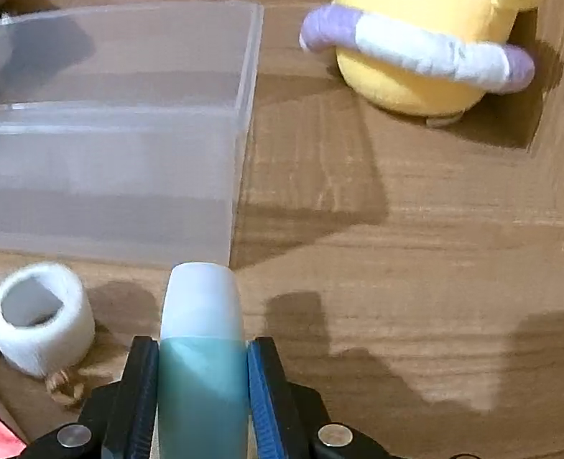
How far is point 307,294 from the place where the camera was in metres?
0.184

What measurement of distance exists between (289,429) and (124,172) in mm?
108

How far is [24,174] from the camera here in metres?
0.150

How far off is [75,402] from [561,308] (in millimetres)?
219

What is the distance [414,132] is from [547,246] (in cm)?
12.0

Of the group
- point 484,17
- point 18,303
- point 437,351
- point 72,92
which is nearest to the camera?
point 18,303

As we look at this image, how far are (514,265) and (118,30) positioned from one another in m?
0.272

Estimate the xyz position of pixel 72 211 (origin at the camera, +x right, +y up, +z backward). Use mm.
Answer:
(-84, 8, -166)

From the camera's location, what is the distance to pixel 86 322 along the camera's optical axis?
146 millimetres

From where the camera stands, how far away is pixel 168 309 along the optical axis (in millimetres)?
122

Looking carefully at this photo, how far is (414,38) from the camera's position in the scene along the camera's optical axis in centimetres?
21.5

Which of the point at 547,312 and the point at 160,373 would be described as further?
the point at 547,312

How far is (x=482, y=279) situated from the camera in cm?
19.7

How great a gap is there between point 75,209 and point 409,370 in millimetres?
146

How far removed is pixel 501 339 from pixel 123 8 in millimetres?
279

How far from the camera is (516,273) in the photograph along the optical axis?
7.96 inches

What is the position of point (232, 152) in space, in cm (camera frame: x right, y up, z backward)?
(-1.6, 2.5, -14.4)

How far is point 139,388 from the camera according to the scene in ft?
0.290

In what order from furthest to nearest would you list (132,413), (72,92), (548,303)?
1. (72,92)
2. (548,303)
3. (132,413)

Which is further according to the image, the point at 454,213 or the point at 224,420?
the point at 454,213

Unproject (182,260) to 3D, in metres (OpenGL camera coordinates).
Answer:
(-0.042, -0.013, -0.184)

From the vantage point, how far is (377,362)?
0.162m
